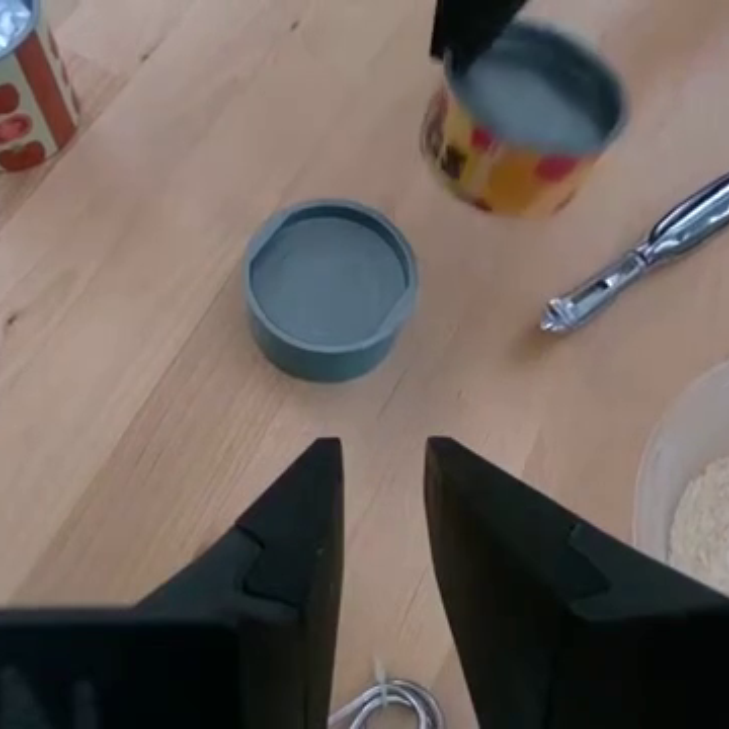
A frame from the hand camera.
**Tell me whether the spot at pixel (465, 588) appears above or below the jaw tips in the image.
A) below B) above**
A)

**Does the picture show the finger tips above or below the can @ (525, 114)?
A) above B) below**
B)

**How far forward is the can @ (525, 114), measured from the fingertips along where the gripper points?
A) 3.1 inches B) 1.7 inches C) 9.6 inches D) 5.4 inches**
D)

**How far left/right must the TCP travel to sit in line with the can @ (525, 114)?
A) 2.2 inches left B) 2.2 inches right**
B)

